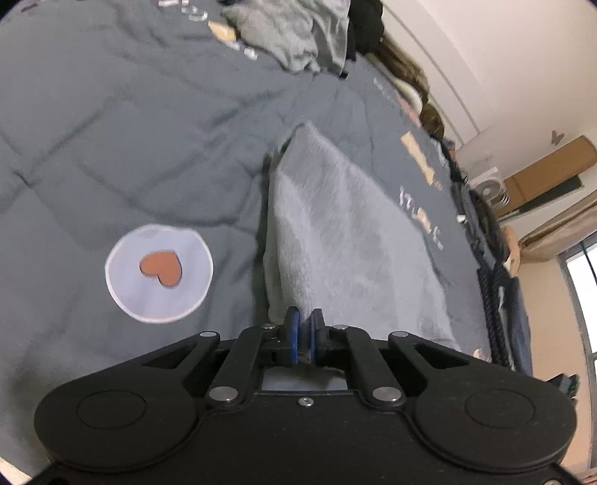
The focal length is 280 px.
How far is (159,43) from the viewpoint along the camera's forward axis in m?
0.225

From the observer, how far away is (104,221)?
138mm

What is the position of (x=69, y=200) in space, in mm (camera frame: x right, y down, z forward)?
(-145, -27, 124)

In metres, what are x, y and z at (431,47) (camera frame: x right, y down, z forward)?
(0.743, -1.176, 1.226)

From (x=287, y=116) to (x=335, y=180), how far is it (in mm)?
145

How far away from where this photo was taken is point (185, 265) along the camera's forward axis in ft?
0.549

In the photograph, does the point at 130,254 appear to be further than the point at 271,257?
No

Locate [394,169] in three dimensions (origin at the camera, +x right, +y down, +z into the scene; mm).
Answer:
(195, -168, 579)

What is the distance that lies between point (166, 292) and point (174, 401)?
111 millimetres

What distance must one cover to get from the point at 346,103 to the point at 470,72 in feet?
4.776

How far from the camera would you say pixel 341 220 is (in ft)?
0.831

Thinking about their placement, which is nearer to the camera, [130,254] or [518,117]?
[130,254]

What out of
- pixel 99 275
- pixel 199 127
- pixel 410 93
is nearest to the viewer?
pixel 99 275

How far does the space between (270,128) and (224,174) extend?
0.108m

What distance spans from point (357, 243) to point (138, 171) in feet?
0.644

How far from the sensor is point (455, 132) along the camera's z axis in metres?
1.622

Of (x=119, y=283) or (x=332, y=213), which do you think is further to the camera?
(x=332, y=213)

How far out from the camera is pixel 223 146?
0.235 m

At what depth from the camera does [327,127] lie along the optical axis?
1.342 ft

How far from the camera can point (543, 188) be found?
1.478 metres

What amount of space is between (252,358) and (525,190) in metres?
2.300

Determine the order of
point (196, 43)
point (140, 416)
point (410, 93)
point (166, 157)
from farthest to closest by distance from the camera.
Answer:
point (410, 93) → point (196, 43) → point (166, 157) → point (140, 416)

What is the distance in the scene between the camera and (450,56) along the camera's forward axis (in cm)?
124.5
